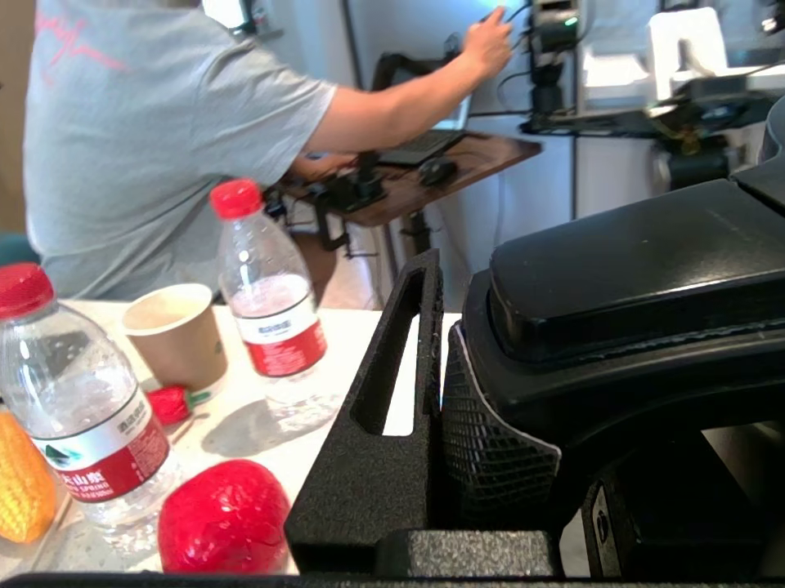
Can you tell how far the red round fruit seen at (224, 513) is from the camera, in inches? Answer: 12.4 inches from the camera.
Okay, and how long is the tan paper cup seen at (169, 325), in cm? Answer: About 9.5 centimeters, I think.
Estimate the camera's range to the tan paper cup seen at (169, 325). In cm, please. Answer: It's 45.2 centimeters away.
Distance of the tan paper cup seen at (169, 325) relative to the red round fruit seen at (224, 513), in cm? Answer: I'd say 20.2 centimeters.
